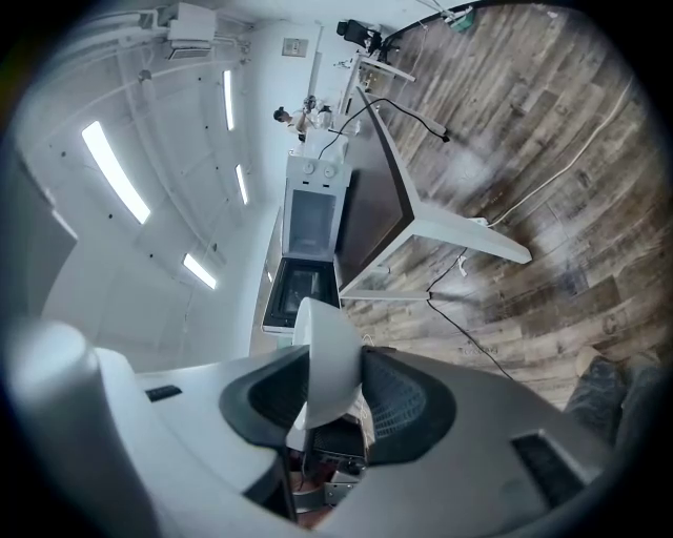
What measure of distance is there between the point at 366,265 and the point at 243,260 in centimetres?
468.8

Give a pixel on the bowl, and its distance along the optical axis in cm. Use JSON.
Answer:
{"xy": [329, 358], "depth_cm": 9.0}

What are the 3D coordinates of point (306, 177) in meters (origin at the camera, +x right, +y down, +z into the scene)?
(-0.116, -0.331, 0.530)

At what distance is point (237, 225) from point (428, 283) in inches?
208.78

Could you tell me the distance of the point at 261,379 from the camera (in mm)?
53

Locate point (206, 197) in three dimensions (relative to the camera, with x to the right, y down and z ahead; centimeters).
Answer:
(-294.1, -157.4, 277.6)

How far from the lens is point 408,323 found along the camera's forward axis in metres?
1.25

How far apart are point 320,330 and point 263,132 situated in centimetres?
501.7

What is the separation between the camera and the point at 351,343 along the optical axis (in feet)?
0.33

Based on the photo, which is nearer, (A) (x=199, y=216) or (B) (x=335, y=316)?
(B) (x=335, y=316)

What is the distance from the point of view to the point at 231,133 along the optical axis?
108.50 inches

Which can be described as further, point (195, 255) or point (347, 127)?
point (195, 255)

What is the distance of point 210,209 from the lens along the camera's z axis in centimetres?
304.3

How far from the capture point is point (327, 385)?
0.270ft

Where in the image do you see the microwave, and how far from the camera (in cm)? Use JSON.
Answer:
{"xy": [312, 224], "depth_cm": 65.5}

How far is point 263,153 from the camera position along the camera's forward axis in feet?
11.99

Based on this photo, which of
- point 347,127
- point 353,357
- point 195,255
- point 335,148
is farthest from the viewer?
point 195,255

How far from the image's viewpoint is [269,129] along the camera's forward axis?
10.126 feet

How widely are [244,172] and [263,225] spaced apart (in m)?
1.73
